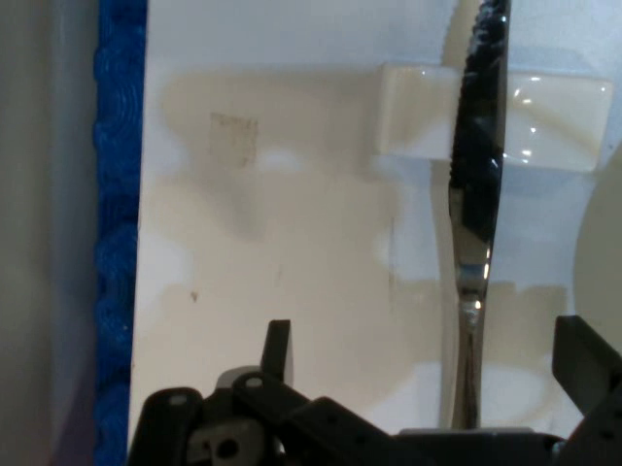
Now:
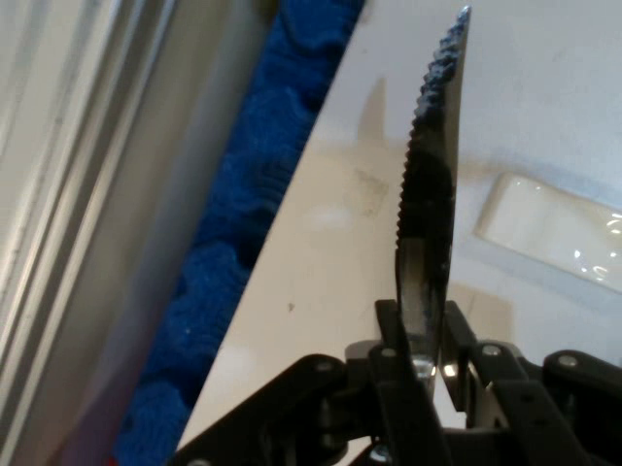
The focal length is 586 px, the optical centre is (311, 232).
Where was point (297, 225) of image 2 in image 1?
[168, 200]
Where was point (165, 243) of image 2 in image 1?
[67, 242]
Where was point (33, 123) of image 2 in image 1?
out of view
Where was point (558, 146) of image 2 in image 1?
[437, 15]
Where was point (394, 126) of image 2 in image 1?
[239, 47]
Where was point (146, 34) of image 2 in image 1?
out of view
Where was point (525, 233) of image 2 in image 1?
[426, 135]
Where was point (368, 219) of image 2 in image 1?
[247, 169]
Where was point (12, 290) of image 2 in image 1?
out of view
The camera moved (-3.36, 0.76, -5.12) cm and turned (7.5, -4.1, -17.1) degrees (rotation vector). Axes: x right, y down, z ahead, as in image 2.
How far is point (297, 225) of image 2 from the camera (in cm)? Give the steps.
In image 1: (168, 200)
Lens distortion: small
With the camera's turn undone = (168, 200) rotated by (-7.5, 4.1, 17.1) degrees = (216, 242)
Parallax in x = 216 - 297 = -81 px
Pixels from centre = 216 - 311 = -95 px
Depth = (focal length * move right - pixels from centre * move ahead) / parallax = (586 * (-3.36) - (-95) * (-5.12)) / (-81) = (-1968.96 - 486.4) / (-81) = -2455.36 / (-81) = 30.3 cm
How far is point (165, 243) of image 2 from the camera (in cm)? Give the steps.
In image 1: (67, 242)
Lens distortion: small
With the camera's turn undone = (67, 242) rotated by (-7.5, 4.1, 17.1) degrees = (110, 252)
Parallax in x = 110 - 165 = -55 px
Pixels from centre = 110 - 311 = -201 px
Depth = (focal length * move right - pixels from centre * move ahead) / parallax = (586 * (-3.36) - (-201) * (-5.12)) / (-55) = (-1968.96 - 1029.12) / (-55) = -2998.08 / (-55) = 54.5 cm
